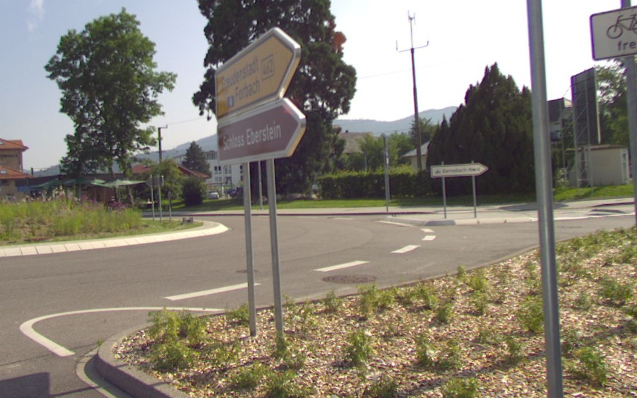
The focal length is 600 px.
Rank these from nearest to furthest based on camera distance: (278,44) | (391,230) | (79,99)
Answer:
(278,44) → (391,230) → (79,99)

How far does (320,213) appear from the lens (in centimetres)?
3362

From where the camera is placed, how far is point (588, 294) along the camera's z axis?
305 inches

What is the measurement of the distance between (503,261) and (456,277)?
177cm

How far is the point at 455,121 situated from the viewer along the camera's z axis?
126 ft

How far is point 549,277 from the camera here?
873cm

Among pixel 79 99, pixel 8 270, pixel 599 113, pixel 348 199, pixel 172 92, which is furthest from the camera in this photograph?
pixel 172 92

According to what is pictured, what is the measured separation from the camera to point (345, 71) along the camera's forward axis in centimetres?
4581

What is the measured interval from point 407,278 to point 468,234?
8857 mm

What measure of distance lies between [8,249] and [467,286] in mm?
9970

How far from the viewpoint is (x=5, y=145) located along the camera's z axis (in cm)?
7368

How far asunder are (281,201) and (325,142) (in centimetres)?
536

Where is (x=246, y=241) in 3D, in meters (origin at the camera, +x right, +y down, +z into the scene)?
(-1.94, 1.10, 15.97)

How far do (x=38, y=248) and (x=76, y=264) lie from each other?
2320 mm

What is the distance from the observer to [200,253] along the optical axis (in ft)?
41.9

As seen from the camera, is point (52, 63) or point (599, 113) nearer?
point (599, 113)

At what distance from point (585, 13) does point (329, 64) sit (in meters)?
41.3

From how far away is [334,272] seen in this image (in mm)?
9878

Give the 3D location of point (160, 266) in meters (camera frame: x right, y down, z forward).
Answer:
(-2.87, 1.21, 10.71)

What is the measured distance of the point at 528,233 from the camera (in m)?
17.8

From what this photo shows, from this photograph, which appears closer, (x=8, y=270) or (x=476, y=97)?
(x=8, y=270)

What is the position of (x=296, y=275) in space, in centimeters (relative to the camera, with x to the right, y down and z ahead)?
(-37, 118, 970)

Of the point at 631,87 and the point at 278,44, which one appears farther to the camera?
the point at 631,87
